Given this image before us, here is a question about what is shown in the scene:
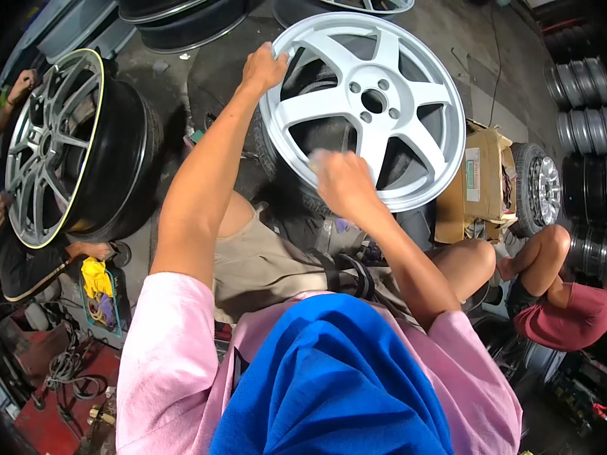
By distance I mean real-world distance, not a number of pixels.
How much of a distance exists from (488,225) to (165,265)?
1113 mm

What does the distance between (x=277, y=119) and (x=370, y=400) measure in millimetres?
414

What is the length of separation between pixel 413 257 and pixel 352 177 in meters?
0.14

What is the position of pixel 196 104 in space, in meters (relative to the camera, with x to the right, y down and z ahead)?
(-0.376, -0.436, 0.673)

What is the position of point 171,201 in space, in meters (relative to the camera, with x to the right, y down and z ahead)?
(-0.145, -0.029, 0.225)

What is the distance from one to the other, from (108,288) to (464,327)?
3.477 feet

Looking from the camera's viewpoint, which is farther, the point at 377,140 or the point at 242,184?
the point at 242,184

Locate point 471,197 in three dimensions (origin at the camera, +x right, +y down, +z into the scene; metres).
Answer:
(0.567, -0.108, 0.633)

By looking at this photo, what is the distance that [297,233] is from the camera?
759 mm

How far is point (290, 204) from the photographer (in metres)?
0.74

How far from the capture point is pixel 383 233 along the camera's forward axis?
29.8 cm

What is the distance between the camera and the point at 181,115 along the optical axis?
666mm

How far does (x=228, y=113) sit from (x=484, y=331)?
4.638ft

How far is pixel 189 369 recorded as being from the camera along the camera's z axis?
143 mm

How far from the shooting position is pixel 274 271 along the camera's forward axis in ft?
1.32

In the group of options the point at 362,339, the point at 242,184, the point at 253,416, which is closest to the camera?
the point at 253,416

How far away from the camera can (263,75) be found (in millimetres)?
303

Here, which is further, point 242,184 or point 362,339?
point 242,184

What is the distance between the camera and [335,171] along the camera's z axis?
30.6cm

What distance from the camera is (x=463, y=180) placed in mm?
675

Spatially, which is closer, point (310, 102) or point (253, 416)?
point (253, 416)

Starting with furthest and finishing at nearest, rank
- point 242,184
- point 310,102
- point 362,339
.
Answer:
point 242,184, point 310,102, point 362,339

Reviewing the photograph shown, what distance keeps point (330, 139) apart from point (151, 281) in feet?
2.27
